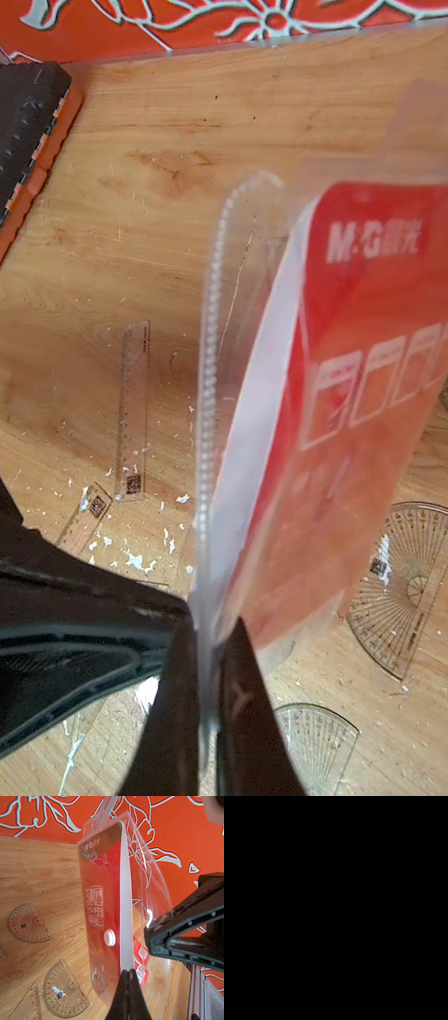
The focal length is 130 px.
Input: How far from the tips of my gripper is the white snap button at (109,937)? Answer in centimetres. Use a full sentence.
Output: The straight-line distance between the gripper tips and the white snap button at (109,937) is 3.1 centimetres.
